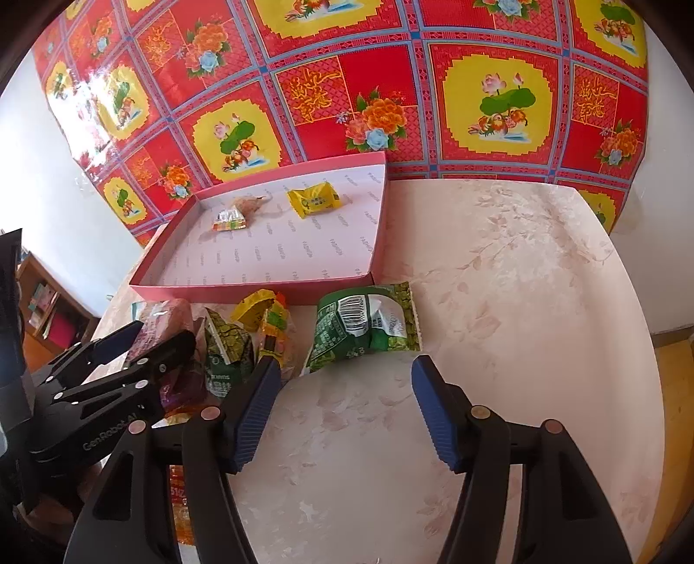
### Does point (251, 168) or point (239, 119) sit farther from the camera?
point (251, 168)

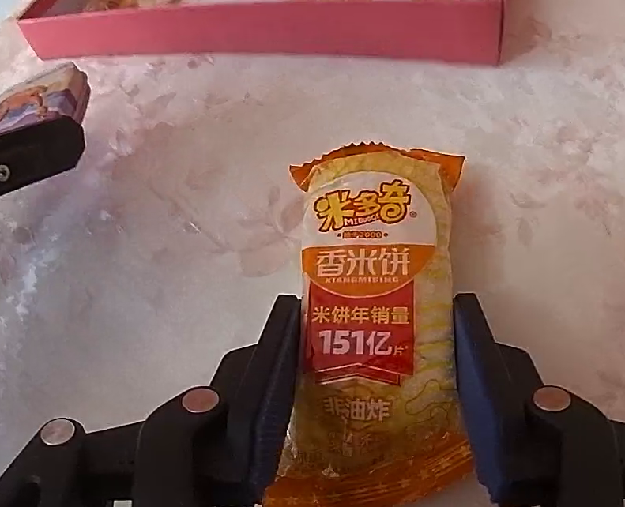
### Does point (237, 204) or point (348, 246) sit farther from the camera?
point (237, 204)

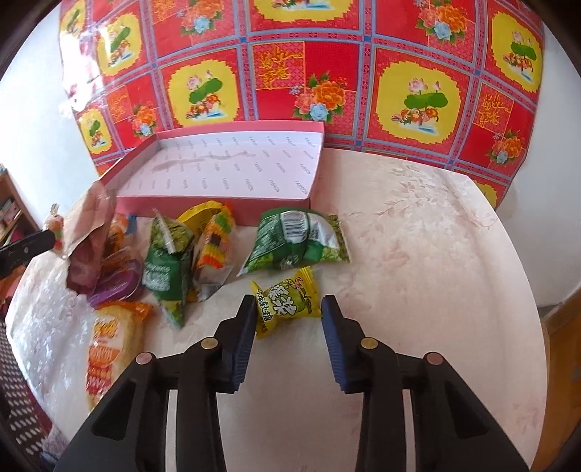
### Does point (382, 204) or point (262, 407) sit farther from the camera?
point (382, 204)

